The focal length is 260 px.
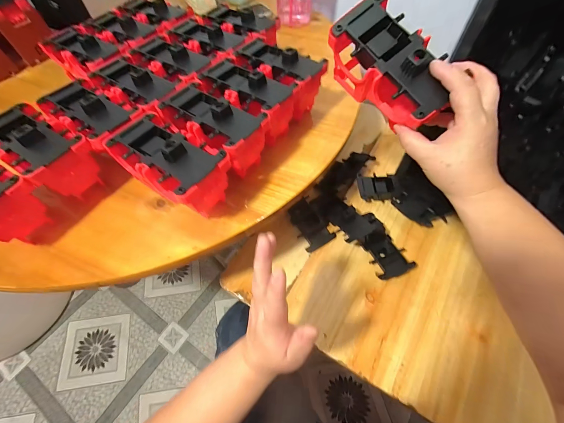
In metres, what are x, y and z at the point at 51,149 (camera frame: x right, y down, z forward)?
(-0.305, -0.083, 0.342)

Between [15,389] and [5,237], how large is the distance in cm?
97.0

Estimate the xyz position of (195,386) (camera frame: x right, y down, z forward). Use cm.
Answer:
(-10.5, 21.2, 31.1)

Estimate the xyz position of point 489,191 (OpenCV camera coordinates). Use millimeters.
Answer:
(211, -20, 261)

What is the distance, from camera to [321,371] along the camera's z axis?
0.876 metres

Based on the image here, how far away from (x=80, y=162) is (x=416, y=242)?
0.581 meters

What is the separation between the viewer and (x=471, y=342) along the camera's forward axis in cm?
42.8

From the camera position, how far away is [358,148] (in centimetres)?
66.4

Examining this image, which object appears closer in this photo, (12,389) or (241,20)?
(241,20)

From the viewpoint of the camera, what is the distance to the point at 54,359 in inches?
36.14

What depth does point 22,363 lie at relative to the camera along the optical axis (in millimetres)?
916

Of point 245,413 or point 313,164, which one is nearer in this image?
point 245,413

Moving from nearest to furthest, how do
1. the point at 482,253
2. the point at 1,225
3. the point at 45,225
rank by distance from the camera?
1. the point at 482,253
2. the point at 1,225
3. the point at 45,225

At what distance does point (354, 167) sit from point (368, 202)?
0.099m

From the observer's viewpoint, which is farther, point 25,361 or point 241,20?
point 25,361

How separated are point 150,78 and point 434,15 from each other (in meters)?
0.667

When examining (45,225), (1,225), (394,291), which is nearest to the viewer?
(1,225)

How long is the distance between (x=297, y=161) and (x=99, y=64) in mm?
370

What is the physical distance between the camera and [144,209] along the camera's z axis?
37.3cm

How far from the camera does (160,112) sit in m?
0.367

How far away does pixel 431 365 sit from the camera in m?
0.414

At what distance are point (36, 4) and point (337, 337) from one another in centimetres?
103.3

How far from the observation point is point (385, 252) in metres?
0.503
